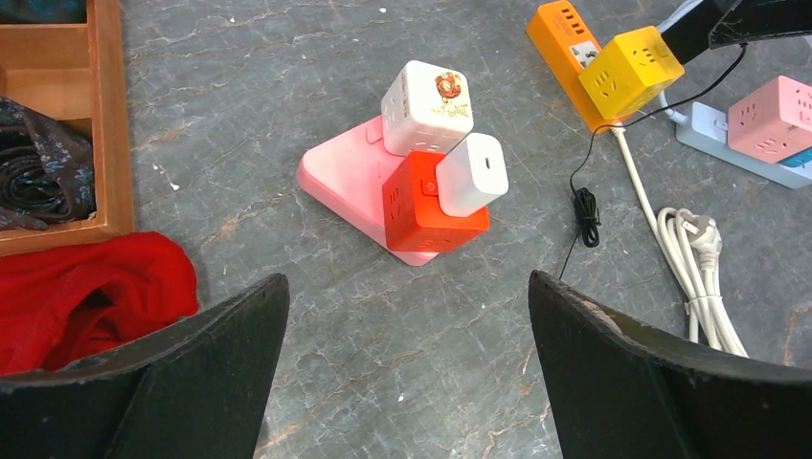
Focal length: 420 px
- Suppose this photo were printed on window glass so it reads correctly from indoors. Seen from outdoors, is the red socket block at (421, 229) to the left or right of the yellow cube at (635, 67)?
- Right
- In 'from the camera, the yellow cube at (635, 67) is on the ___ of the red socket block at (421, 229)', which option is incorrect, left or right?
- Left
